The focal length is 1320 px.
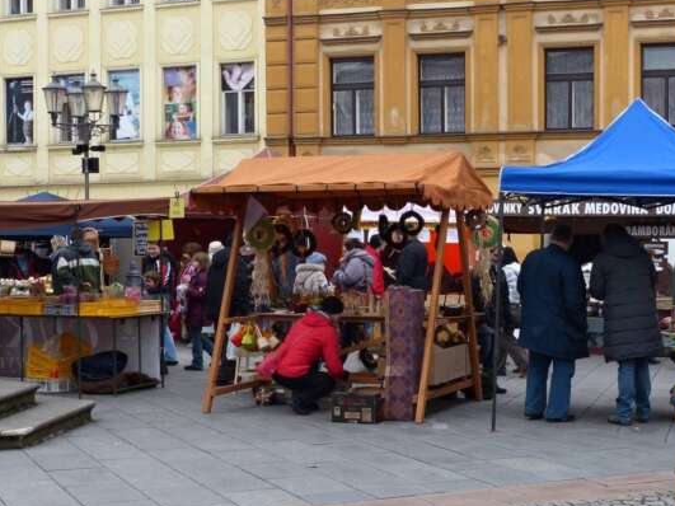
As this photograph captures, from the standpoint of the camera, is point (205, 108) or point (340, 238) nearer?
point (340, 238)

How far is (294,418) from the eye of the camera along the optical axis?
12599 mm

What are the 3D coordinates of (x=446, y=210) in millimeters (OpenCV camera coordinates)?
(1028, -401, 12353)

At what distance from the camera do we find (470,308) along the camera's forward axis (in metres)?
13.7

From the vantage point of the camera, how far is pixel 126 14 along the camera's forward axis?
31501 millimetres

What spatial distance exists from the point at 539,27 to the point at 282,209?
14397mm

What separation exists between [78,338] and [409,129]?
1476cm

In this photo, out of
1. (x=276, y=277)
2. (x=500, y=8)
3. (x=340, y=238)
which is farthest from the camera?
(x=500, y=8)

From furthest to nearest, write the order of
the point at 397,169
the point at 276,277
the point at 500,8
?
the point at 500,8 → the point at 276,277 → the point at 397,169

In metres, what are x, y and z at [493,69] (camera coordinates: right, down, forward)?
(3.31, -3.89, 27.74)

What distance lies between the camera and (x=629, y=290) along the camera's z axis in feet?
39.0

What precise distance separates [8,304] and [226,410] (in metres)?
3.30

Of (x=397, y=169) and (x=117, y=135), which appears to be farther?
(x=117, y=135)

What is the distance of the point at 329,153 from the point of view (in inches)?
1138

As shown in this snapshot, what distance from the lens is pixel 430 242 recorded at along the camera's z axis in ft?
73.3

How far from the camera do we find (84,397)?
14644 mm

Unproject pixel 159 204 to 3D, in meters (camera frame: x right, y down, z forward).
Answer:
(-2.01, -0.55, 15.02)

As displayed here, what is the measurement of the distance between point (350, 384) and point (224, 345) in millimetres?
2021

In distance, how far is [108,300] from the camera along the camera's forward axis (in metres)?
14.6

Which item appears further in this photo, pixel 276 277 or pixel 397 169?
pixel 276 277

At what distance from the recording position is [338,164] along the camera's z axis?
12723mm

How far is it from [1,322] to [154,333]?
1.89m

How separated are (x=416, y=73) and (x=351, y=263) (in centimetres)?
1463
